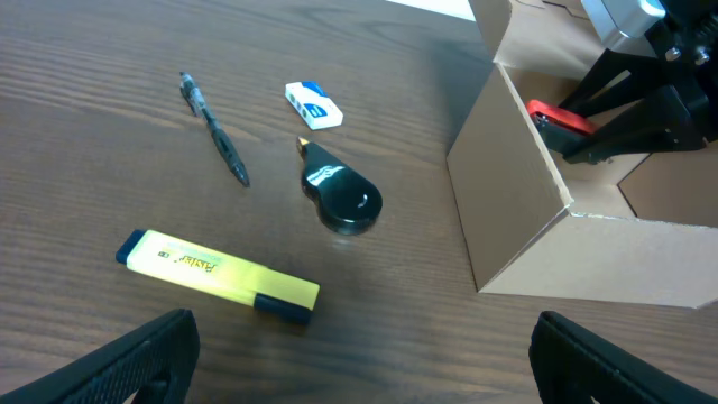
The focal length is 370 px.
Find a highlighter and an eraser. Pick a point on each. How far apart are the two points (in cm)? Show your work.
Highlighter: at (155, 254), depth ≈ 20.6 cm
Eraser: at (315, 107), depth ≈ 31.7 cm
Offset across the image ≈ 13.7 cm
Depth offset = 31.7 − 20.6 = 11.1 cm
Total distance = √(offset across the image² + depth offset²) = √(13.7² + 11.1²) = 17.6 cm
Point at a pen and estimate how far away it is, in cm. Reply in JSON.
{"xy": [187, 88], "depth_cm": 30.9}
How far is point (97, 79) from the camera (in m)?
0.30
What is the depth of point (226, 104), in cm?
31.8
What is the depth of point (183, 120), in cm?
29.5
